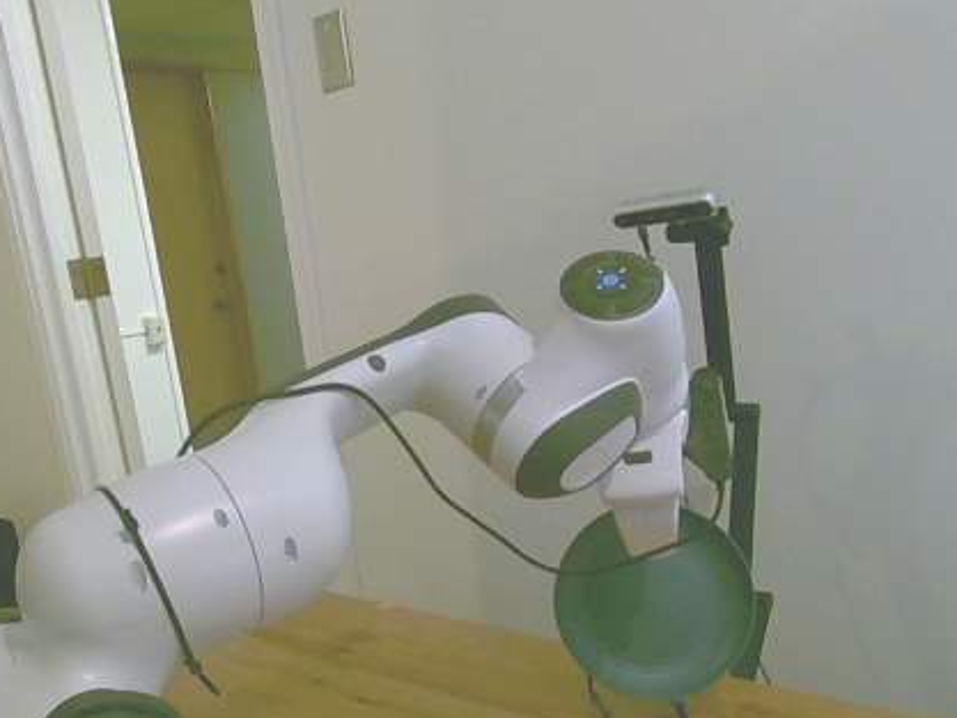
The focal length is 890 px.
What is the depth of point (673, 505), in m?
0.69
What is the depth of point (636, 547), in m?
0.73
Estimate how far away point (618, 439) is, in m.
0.62
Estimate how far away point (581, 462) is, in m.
0.61
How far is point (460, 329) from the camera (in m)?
0.66
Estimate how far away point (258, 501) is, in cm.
47.5
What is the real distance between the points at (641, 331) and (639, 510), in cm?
17.4
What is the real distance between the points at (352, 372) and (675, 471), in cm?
26.0
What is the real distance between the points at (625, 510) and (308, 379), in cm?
28.0
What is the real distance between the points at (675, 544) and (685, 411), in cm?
11.3
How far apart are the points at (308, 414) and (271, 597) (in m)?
0.12
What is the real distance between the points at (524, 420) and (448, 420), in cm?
7.3
